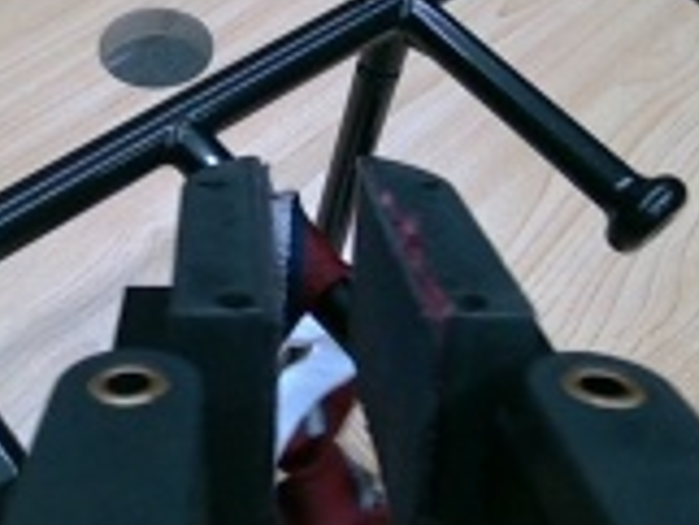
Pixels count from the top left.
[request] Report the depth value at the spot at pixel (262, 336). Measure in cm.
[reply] 7.8
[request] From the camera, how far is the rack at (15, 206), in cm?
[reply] 11.4
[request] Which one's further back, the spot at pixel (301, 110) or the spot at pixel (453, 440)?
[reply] spot at pixel (301, 110)
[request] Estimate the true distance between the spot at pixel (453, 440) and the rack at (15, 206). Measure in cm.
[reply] 6.5
